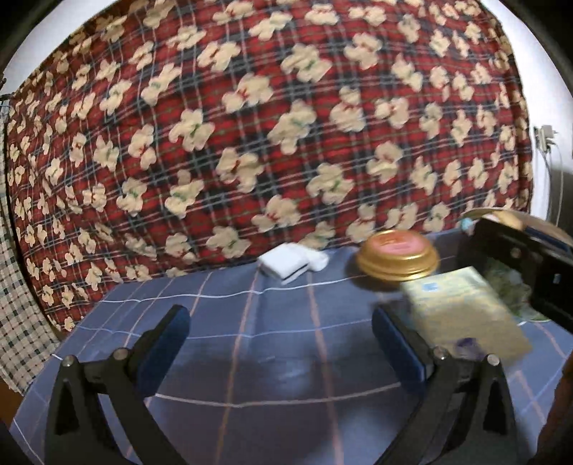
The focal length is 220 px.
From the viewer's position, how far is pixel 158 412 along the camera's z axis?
140 millimetres

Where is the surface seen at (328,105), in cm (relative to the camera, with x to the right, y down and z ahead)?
(7.5, -21.8, 28.7)

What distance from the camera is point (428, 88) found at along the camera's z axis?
27.0 centimetres

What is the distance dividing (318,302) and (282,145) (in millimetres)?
235

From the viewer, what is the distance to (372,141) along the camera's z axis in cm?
31.6

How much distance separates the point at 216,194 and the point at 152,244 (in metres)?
0.174

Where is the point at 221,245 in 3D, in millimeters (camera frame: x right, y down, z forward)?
(-105, 2, 386)

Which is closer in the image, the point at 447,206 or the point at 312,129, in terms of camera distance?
the point at 312,129

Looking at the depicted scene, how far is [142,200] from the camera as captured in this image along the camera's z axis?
33.4 cm

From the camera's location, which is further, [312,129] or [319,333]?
[312,129]

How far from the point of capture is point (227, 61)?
24.8cm

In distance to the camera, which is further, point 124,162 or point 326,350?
point 124,162

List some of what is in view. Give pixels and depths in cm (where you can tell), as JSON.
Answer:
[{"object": "hanging bear-print plaid blanket", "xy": [272, 118], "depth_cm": 29.2}, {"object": "gold-lidded jar", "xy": [396, 256], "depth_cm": 24.2}, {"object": "yellow tissue pack", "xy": [464, 315]}, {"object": "blue checked tablecloth", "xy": [251, 358], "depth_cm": 20.3}]

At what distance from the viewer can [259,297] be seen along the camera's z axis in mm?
307

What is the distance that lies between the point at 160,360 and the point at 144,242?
38.2 cm

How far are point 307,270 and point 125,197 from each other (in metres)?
0.360

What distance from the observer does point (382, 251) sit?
0.261m

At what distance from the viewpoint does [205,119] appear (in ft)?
0.936
